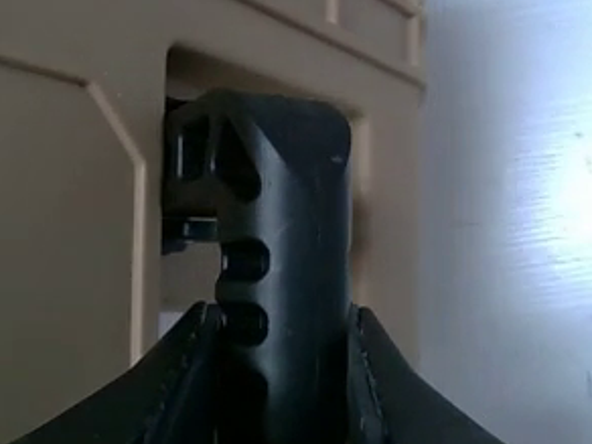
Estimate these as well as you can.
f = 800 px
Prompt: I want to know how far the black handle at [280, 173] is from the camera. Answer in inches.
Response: It's about 4.8 in away.

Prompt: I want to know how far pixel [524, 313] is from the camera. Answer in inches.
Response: It's about 17.0 in away.

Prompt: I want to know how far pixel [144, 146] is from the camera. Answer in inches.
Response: It's about 6.7 in away.

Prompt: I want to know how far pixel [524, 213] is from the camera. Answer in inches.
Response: It's about 17.2 in away.

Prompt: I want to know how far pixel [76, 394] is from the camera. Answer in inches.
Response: It's about 6.0 in away.

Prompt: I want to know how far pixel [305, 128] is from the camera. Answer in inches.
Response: It's about 5.0 in away.

